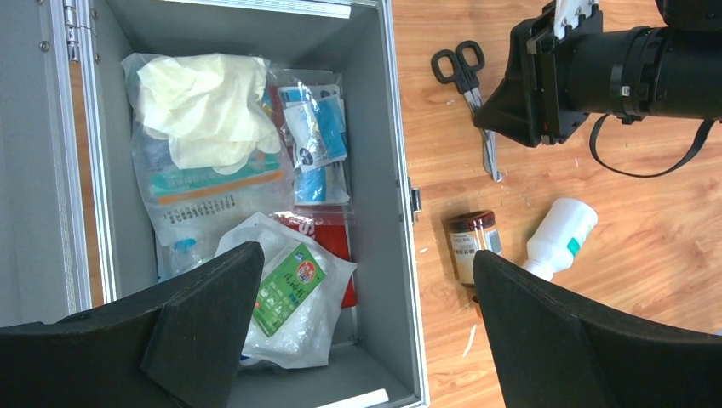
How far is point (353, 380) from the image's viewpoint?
0.249 m

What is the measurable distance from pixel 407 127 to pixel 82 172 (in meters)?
0.261

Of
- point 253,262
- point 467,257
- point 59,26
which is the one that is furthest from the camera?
point 467,257

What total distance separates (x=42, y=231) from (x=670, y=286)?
0.640 meters

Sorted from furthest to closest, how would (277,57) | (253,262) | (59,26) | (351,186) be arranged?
1. (351,186)
2. (277,57)
3. (59,26)
4. (253,262)

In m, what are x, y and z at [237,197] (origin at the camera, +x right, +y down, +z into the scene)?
(-0.090, -0.007, 0.252)

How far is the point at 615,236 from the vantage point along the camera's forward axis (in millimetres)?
449

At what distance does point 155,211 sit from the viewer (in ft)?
0.753

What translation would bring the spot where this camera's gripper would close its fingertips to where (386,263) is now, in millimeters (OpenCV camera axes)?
(14, 20, 100)

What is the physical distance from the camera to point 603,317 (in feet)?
0.258

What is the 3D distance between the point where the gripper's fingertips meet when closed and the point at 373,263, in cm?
12.6

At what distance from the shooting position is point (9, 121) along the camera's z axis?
0.159m

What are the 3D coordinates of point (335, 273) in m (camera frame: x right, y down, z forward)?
(-0.026, 0.052, 0.291)

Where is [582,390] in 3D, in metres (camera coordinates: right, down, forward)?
(0.043, 0.037, 0.073)

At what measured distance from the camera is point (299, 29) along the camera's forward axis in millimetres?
235

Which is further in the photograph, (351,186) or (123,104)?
(351,186)

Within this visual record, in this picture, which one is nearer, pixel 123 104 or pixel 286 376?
pixel 123 104

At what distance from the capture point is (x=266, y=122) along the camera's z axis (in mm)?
248

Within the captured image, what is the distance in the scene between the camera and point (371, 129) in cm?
25.3

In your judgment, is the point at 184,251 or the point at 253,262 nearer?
the point at 253,262

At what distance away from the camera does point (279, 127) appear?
26.5cm

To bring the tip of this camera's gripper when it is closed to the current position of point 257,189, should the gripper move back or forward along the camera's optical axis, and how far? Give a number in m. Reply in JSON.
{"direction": "forward", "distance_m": 0.106}

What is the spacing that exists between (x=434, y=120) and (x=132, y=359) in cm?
33.6

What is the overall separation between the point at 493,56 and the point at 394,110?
0.765 feet

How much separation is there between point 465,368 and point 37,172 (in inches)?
14.37

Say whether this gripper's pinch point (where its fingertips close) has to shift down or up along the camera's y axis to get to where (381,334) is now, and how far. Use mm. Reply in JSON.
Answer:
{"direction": "down", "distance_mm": 75}

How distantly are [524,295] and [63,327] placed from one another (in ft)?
0.336
